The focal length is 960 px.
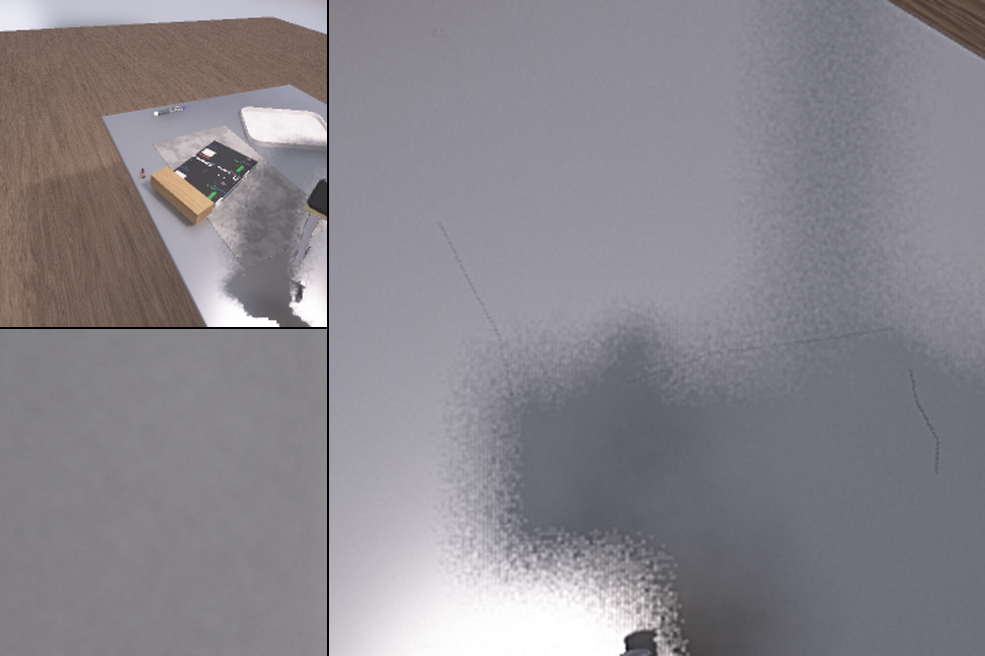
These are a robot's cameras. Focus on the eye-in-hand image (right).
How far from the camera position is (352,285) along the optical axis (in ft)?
0.77

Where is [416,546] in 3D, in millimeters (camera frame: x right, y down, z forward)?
(-57, 52, 229)

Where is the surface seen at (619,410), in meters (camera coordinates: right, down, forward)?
(-0.009, 0.020, 0.232)

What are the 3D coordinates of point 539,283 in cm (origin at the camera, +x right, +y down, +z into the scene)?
(-2.8, -1.0, 23.4)

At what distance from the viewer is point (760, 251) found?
0.23 m

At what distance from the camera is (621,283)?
234 millimetres

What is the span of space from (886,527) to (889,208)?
0.259ft

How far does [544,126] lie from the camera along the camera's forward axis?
0.778ft

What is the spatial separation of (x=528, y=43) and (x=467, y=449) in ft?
0.32

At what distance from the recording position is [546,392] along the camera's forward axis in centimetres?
23.2

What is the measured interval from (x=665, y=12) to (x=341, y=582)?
0.512 feet

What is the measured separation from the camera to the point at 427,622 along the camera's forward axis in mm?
227

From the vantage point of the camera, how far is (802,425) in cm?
23.2

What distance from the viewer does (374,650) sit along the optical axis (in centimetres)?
22.7

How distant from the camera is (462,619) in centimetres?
22.7
